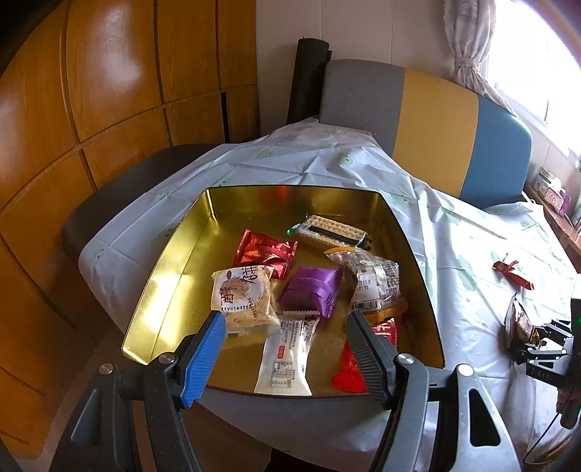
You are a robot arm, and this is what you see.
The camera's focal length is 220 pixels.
[request] For this image, determine the depth of the round pastry pack at column 243, row 294.
A: 0.112m
B: 0.220m
[reply] B
[request] Find which of the gold-lined box at column 174, row 268 and the purple packet at column 312, row 290 lies farther from the camera.
A: the purple packet
B: the gold-lined box
[reply] B
[request] Order the dark chair seat at column 120, row 189 and the surface at column 156, row 99 by distance to the camera: which is closest?
A: the dark chair seat at column 120, row 189
B: the surface at column 156, row 99
[reply] A
[request] Does the surface at column 213, row 272 lie beyond 0.4m of the camera?
A: Yes
B: No
[reply] B
[request] I want to know how far the round pastry pack at column 243, row 294 is from the purple packet at column 312, row 290.
A: 0.068m
B: 0.019m
C: 0.029m
D: 0.044m
[reply] A
[request] which of the surface at column 171, row 299 and the surface at column 275, row 84 does the camera see from farther away
A: the surface at column 275, row 84
B: the surface at column 171, row 299
[reply] A
